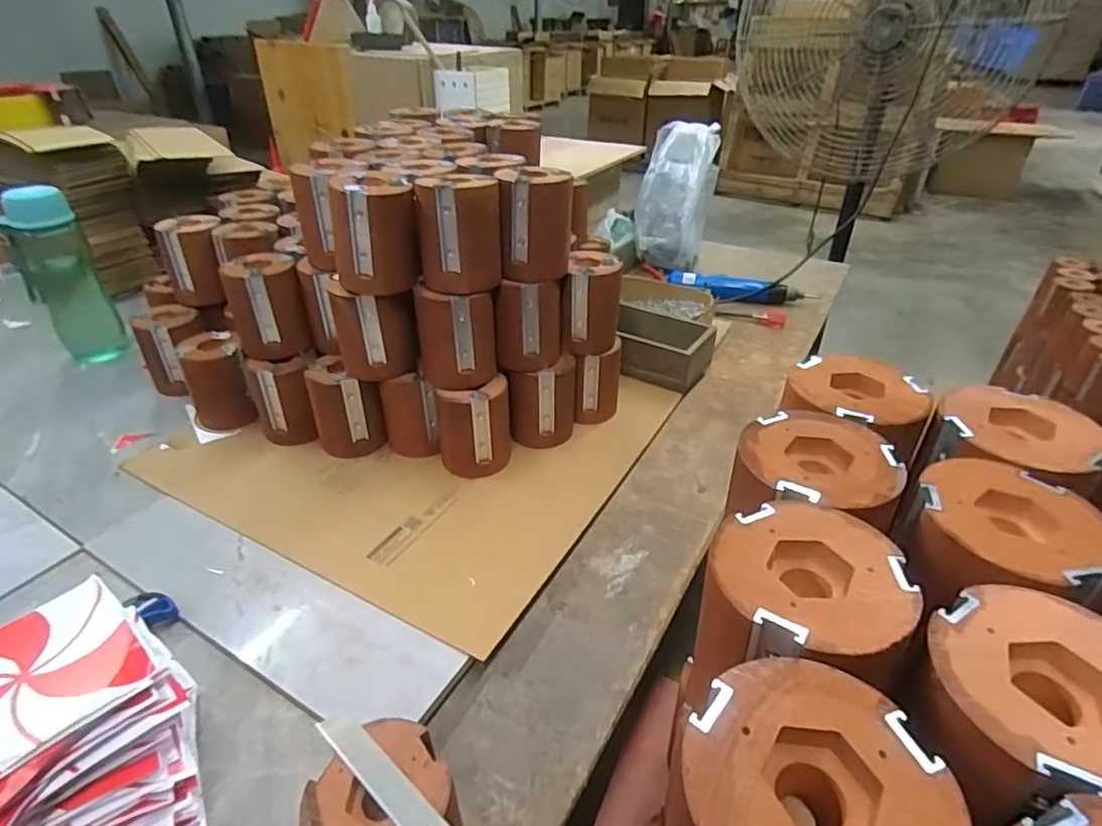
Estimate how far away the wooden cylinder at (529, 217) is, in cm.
62.6
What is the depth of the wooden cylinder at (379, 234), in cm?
59.0
